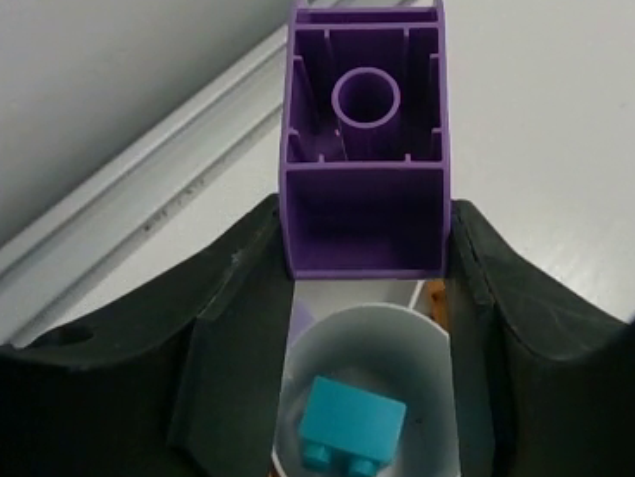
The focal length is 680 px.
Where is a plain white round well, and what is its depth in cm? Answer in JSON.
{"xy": [399, 346], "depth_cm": 22.2}
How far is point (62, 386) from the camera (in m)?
0.047
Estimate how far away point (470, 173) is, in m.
0.372
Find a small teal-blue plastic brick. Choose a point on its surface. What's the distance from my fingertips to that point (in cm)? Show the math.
Where the fingertips would meet: pixel (368, 213), depth ≈ 14.9 cm
Small teal-blue plastic brick: pixel (351, 427), depth ≈ 21.1 cm
Forward = object depth − fingertip depth = 21.1 − 14.9 = 6.2 cm
Right of the fingertips ≈ -0.8 cm
Down from the fingertips ≈ 7.4 cm
Distance = √(forward² + right² + down²) = √(6.2² + (-0.8)² + 7.4²) = 9.7 cm
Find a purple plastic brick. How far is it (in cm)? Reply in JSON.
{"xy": [364, 132], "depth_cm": 13.2}
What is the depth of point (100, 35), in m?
0.334
